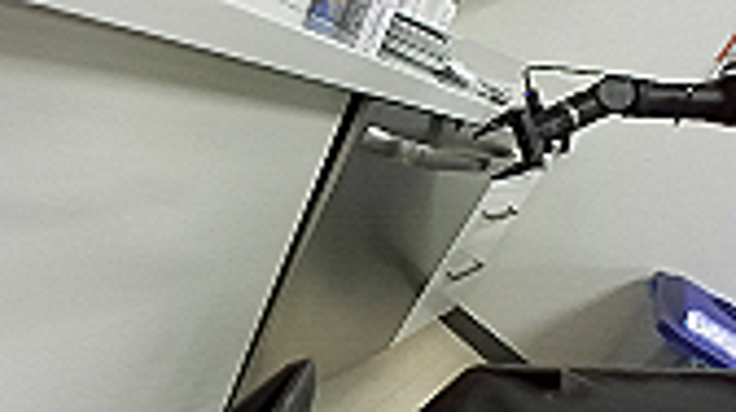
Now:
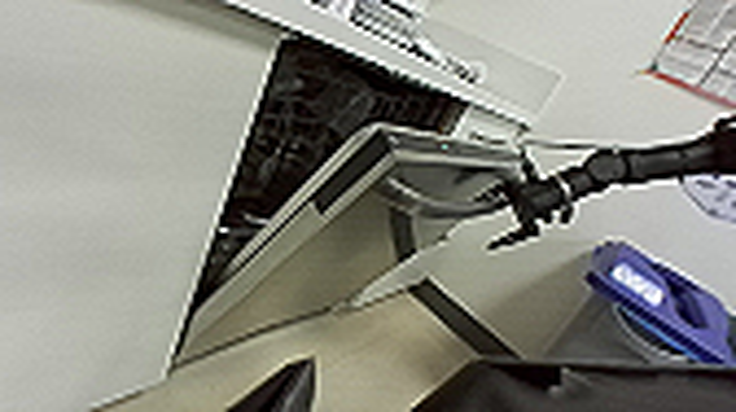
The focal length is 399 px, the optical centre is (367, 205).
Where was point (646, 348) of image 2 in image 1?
hidden
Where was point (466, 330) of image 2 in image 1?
[504, 360]
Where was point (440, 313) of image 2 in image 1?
[477, 340]
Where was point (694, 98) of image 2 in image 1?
hidden
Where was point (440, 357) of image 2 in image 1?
hidden
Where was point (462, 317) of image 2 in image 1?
[500, 346]
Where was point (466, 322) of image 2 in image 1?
[504, 350]
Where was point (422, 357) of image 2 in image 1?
hidden
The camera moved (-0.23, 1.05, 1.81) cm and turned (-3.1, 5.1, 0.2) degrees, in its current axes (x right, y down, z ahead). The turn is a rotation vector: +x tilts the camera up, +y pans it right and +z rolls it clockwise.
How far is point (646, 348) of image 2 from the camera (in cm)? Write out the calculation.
Same point in image 1: hidden, so can't triangulate
Estimated depth ≈ 88.7 cm
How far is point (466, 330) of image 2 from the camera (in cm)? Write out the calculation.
Same point in image 1: (504, 360)
Lens distortion: small
Without the rotation = (504, 360) rotated by (3.1, -5.1, -0.2) degrees = (464, 332)
Disparity in x = 464 - 466 = -2 px, too small to triangulate
Estimated depth ≈ 159.7 cm
